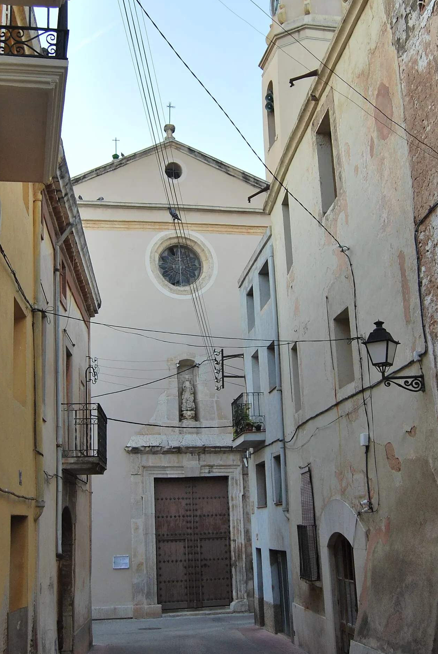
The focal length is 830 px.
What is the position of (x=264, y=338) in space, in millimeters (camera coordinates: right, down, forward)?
(1050, 253, 19296)

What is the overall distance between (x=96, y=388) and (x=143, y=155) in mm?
8590

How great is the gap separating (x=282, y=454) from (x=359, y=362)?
5930 mm

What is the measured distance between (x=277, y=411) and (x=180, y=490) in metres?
8.45

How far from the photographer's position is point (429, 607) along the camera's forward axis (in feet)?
28.3

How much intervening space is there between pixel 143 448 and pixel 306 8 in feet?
44.2

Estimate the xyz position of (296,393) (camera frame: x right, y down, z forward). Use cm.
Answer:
(154, 132, 1668)

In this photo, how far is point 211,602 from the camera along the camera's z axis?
80.3 feet

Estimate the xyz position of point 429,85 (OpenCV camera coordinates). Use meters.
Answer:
(2.35, -2.70, 9.28)

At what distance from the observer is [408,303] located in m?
9.99

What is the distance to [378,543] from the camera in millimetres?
10717

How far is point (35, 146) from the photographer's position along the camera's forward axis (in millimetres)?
7063

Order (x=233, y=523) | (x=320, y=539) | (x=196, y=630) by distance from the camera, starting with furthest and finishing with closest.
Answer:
(x=233, y=523), (x=196, y=630), (x=320, y=539)

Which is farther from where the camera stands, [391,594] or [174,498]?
[174,498]

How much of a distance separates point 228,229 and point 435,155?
19.4 metres

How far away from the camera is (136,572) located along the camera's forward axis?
78.8 feet

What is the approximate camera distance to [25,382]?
1024 centimetres

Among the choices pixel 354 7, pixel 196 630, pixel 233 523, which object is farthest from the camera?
pixel 233 523

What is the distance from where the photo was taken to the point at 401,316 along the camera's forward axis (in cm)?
1023

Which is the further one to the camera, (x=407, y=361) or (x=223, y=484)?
(x=223, y=484)

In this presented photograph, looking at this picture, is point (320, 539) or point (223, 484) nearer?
point (320, 539)

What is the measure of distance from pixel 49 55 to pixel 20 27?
0.99 feet

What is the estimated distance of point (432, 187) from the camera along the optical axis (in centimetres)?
921
